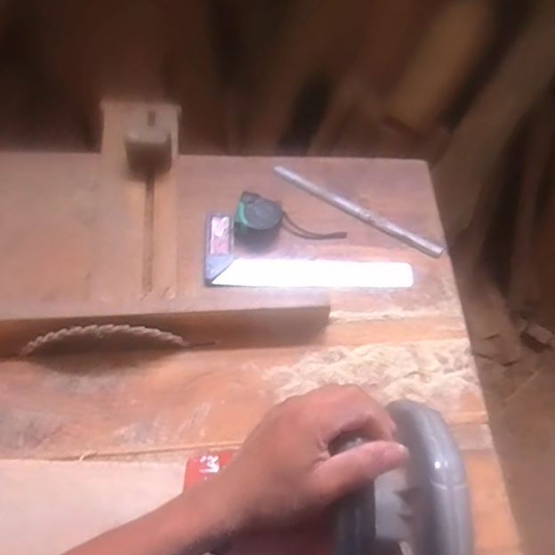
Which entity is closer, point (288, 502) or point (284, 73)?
point (288, 502)

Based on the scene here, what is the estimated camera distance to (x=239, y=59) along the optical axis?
1593 millimetres

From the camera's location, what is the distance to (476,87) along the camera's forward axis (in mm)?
1289

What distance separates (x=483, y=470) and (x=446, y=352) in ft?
0.524

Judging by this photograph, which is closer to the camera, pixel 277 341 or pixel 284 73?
pixel 277 341

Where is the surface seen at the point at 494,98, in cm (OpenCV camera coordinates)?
(49.7, -40.9, 128.0)

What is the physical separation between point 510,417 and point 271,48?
1205mm

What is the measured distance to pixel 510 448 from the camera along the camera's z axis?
1.484m

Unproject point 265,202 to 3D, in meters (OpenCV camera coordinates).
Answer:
(-0.018, -0.114, 0.850)

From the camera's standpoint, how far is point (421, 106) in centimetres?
138.7

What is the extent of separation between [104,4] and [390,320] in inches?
52.68

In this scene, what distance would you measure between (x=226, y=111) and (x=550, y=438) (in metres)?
1.285

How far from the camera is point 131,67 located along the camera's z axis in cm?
166.0

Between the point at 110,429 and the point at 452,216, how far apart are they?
98.1cm

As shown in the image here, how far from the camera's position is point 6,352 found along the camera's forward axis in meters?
0.725

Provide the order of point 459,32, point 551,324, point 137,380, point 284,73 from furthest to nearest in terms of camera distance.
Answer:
point 551,324 > point 284,73 > point 459,32 > point 137,380

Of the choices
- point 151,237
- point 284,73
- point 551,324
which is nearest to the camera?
point 151,237

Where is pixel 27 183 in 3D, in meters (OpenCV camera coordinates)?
(-0.402, -0.151, 0.900)

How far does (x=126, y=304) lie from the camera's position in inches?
29.34

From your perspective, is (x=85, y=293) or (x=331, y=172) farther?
(x=331, y=172)

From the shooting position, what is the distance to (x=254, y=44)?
1.568 metres

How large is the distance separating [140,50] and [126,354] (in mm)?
1225

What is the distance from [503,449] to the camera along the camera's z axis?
4.830 ft
